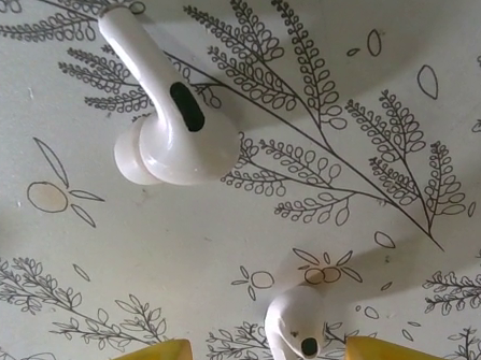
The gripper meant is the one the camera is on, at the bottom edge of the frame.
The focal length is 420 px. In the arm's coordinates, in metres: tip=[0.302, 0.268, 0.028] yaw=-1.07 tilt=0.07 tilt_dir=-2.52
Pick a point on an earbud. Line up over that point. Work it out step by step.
Earbud: pixel (294, 321)
Spot straight below the gripper: (268, 322)
Offset right in the picture ≈ 0.006 m
Offset up in the picture ≈ 0.002 m
Picture right, in the arm's axes = (cos(yaw), sin(yaw)) = (cos(-1.07), sin(-1.07)) = (0.480, -0.877)
Picture up, in the arm's axes = (-sin(yaw), cos(yaw)) = (0.877, 0.480)
Move = offset right × picture right + offset up × picture up = 0.006 × (0.480, -0.877) + 0.002 × (0.877, 0.480) = (0.005, -0.004) m
Goal = tip + move = (0.302, 0.268) + (0.005, -0.004) = (0.307, 0.264) m
Length of the move = √(0.005² + (-0.004)²) = 0.006 m
Already lined up (within 0.02 m)? 0.006 < 0.02, so yes
